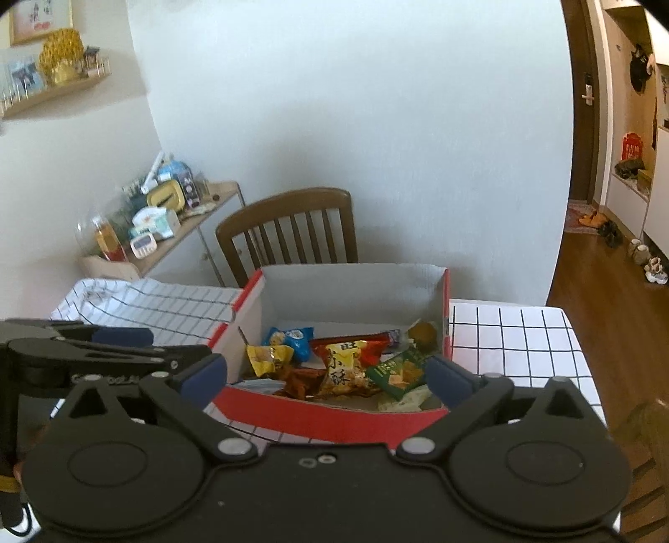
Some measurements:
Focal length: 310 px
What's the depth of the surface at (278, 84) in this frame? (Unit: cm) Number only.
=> 91.7
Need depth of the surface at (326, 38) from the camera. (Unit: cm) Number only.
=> 77.9
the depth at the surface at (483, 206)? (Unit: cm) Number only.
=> 100.7
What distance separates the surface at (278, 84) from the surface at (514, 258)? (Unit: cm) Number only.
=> 111.1
